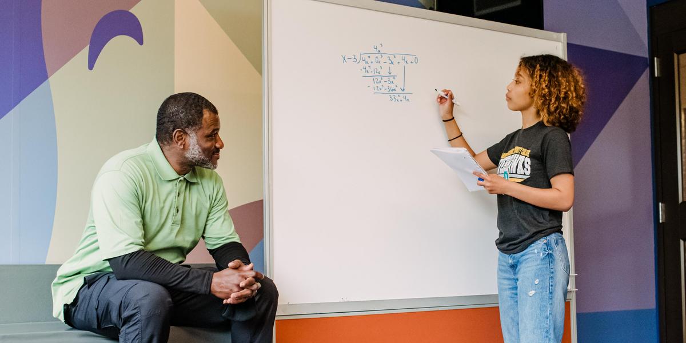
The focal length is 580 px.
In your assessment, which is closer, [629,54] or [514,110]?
[514,110]

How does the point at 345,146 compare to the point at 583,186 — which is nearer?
the point at 345,146

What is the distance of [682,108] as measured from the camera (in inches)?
134

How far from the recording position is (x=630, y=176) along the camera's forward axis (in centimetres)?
345

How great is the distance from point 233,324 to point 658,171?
2856 mm

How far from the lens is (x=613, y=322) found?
3354 millimetres

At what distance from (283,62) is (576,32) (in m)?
2.07

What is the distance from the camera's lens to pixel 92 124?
7.76 ft

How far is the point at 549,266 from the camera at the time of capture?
1897 mm

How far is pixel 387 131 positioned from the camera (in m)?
2.26

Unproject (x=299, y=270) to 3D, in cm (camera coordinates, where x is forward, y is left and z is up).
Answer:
(206, 15, -35)

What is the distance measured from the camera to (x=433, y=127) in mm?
2357

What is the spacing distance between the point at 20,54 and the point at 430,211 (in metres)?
1.73

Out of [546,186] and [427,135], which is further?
[427,135]

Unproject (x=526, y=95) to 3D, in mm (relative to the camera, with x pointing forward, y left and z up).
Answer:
(2115, -671, 276)

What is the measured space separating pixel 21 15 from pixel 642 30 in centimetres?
336

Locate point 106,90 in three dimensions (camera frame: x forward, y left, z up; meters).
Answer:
(2.38, 0.98, 0.33)

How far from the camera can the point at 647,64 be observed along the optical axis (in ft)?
11.6

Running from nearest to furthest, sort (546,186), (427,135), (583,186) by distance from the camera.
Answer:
(546,186)
(427,135)
(583,186)

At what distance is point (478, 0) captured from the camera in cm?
286

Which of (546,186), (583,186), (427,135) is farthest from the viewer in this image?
(583,186)

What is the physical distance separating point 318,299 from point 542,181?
0.88 m

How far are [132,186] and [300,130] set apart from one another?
24.8 inches
